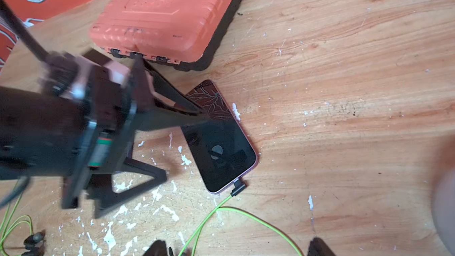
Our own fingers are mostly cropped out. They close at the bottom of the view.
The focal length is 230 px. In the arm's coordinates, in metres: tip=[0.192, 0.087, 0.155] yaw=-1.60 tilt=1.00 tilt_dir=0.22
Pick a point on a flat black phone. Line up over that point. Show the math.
Flat black phone: pixel (219, 149)
Going straight down, the gripper lands at: (294, 253)
Offset right in the picture ≈ -0.079 m
Offset up in the picture ≈ 0.107 m
Picture right, in the arm's axes = (cos(yaw), sin(yaw)) = (cos(-1.60), sin(-1.60)) = (-0.029, -1.000)
Picture up, in the arm's axes = (-sin(yaw), cos(yaw)) = (1.000, -0.029)
Move = offset right * picture right + offset up * picture up = -0.079 * (-0.029, -1.000) + 0.107 * (1.000, -0.029) = (0.109, 0.076) m
Target = tip + move = (0.192, 0.087) + (0.109, 0.076) = (0.301, 0.163) m
Distance to move = sqrt(0.109^2 + 0.076^2) = 0.133 m
Lined up before the move (within 0.02 m)? 0.133 >= 0.02, so no
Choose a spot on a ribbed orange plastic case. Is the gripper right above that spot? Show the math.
Ribbed orange plastic case: pixel (166, 10)
Going straight down, the gripper lands at: (294, 253)
Offset right in the picture ≈ -0.155 m
Offset up in the picture ≈ 0.317 m
Picture right, in the arm's axes = (cos(yaw), sin(yaw)) = (cos(-1.60), sin(-1.60)) = (-0.029, -1.000)
Picture up, in the arm's axes = (-sin(yaw), cos(yaw)) = (1.000, -0.029)
Move = offset right * picture right + offset up * picture up = -0.155 * (-0.029, -1.000) + 0.317 * (1.000, -0.029) = (0.321, 0.146) m
Target = tip + move = (0.192, 0.087) + (0.321, 0.146) = (0.513, 0.233) m
Distance to move = sqrt(0.321^2 + 0.146^2) = 0.353 m
Lined up (within 0.02 m)? 0.353 >= 0.02, so no
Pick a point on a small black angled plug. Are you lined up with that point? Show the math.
Small black angled plug: pixel (238, 187)
Going straight down, the gripper lands at: (294, 253)
Offset right in the picture ≈ -0.056 m
Offset up in the picture ≈ 0.061 m
Picture right, in the arm's axes = (cos(yaw), sin(yaw)) = (cos(-1.60), sin(-1.60)) = (-0.029, -1.000)
Picture up, in the arm's axes = (-sin(yaw), cos(yaw)) = (1.000, -0.029)
Move = offset right * picture right + offset up * picture up = -0.056 * (-0.029, -1.000) + 0.061 * (1.000, -0.029) = (0.063, 0.054) m
Target = tip + move = (0.192, 0.087) + (0.063, 0.054) = (0.255, 0.141) m
Distance to move = sqrt(0.063^2 + 0.054^2) = 0.083 m
Lined up (within 0.02 m)? 0.083 >= 0.02, so no
